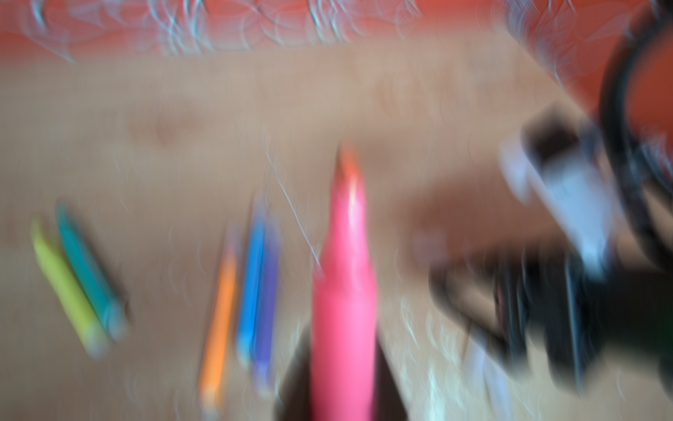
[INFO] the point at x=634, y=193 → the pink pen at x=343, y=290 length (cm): 18
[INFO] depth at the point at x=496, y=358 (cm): 27
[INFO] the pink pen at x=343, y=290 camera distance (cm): 6
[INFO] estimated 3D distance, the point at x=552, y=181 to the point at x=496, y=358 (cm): 18
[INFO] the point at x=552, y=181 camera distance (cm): 17
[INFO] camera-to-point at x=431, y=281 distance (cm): 24
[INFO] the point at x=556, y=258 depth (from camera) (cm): 16
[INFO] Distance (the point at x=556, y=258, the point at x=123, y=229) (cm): 36
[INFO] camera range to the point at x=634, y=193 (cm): 14
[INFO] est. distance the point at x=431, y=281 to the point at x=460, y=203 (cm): 15
